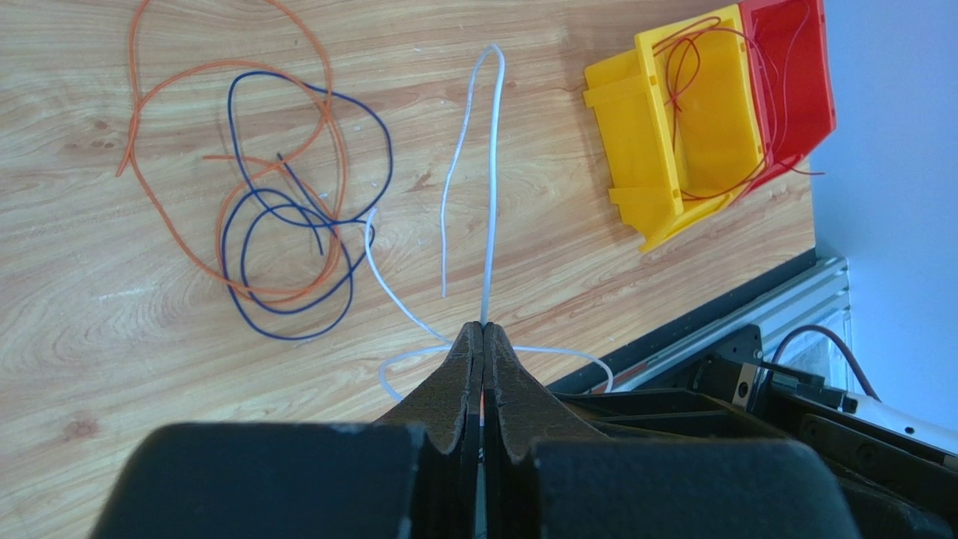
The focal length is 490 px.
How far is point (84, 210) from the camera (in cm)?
27.4
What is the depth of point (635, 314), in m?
0.488
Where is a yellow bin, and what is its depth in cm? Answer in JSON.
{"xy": [663, 174], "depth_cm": 39.3}
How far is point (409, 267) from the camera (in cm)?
37.0
